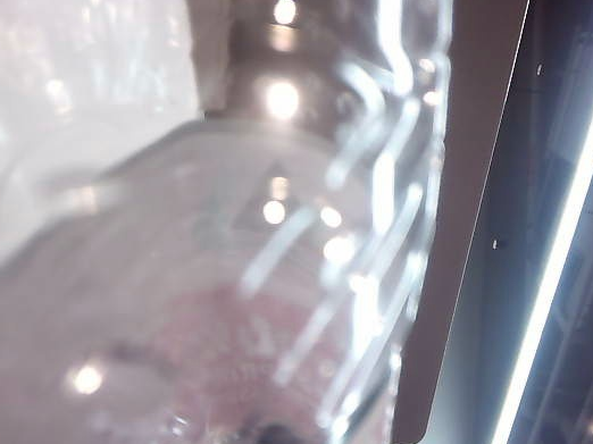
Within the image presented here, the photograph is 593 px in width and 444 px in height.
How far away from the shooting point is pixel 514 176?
3.687 metres

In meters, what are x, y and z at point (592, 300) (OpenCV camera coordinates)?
(1.687, 0.448, 3.016)

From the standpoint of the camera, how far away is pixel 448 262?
575mm

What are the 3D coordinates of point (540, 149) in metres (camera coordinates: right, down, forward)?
(1.595, -0.476, 3.467)

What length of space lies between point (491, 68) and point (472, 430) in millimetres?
3235

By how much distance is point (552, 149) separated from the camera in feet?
11.086

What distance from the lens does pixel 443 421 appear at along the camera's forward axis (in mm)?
3275

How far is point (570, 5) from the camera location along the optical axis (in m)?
3.237

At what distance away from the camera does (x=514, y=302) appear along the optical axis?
350.6 cm

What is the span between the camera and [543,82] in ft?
11.320

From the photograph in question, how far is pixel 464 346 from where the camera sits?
11.545 feet

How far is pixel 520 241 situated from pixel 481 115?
11.041 ft

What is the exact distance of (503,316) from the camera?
3519 millimetres

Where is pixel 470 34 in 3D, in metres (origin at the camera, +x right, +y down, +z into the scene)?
(0.157, -0.169, 0.476)
